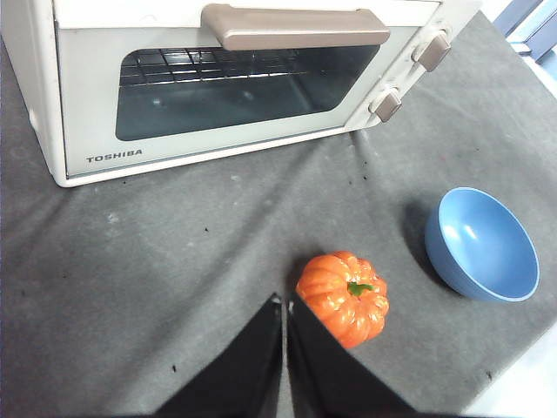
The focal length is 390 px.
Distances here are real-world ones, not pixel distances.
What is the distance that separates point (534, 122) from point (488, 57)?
0.173 meters

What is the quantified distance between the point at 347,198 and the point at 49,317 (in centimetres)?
31.9

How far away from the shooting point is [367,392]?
70 mm

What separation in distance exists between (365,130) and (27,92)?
0.393m

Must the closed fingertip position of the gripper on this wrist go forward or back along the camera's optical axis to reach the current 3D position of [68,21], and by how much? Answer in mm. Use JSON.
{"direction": "forward", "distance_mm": 63}

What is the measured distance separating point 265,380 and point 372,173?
0.451m

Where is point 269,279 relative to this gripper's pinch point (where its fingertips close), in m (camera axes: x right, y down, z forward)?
(-0.015, 0.040, 0.242)

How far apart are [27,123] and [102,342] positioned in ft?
0.687

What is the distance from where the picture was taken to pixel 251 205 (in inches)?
16.13

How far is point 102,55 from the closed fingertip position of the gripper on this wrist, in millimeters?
180

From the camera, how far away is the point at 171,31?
233 mm

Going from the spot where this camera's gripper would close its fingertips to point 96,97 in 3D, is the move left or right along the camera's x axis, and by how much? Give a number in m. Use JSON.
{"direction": "left", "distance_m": 0.119}

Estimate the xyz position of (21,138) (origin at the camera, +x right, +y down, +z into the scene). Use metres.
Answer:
(-0.230, -0.063, 0.347)

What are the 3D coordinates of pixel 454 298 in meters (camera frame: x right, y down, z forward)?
(0.195, 0.102, 0.456)

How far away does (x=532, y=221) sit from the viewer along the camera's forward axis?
1.956 feet

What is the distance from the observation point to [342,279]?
33.9 centimetres

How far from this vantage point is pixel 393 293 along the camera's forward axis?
42.6 centimetres

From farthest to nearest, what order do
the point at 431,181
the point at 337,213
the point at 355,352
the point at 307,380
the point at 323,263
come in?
the point at 431,181, the point at 337,213, the point at 355,352, the point at 323,263, the point at 307,380

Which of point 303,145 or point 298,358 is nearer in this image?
point 298,358

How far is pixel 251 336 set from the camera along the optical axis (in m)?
0.090

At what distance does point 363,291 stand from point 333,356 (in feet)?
0.886

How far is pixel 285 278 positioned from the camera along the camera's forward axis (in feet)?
1.254

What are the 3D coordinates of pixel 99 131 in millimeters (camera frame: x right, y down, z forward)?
(-130, -55, 279)

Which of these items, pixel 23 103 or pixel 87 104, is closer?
pixel 87 104

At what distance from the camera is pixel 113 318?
30.5cm

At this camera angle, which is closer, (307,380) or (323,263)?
(307,380)

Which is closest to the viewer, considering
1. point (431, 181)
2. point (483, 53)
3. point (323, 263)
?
point (323, 263)
